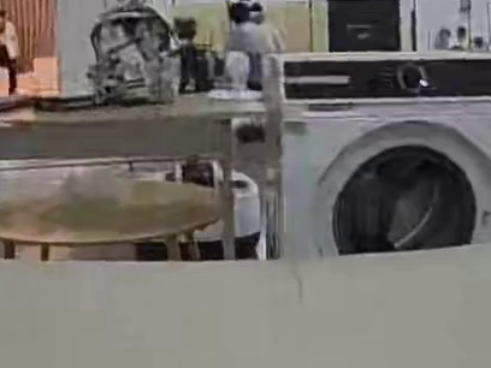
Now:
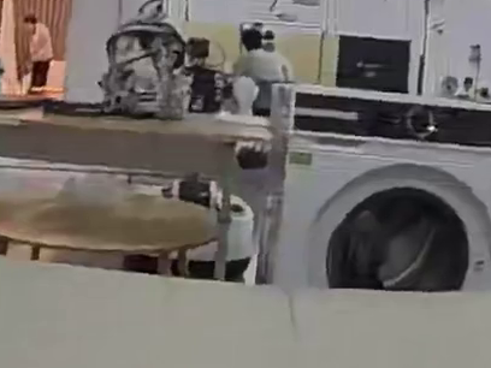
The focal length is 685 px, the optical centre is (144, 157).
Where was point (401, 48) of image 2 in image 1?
[390, 6]
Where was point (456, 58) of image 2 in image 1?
[446, 9]
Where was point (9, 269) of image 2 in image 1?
[13, 275]
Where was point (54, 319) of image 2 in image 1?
[61, 320]
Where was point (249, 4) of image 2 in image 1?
out of view
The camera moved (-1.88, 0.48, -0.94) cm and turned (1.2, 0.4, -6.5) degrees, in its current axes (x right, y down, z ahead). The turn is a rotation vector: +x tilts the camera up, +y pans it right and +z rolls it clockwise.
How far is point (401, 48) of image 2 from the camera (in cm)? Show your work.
Same point in image 1: (390, 6)
Lens distortion: too large to triangulate
Depth by eye ≈ 790.1 cm
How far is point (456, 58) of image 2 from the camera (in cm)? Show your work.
Same point in image 1: (446, 9)
Lens distortion: too large to triangulate
Depth by eye ≈ 780.4 cm
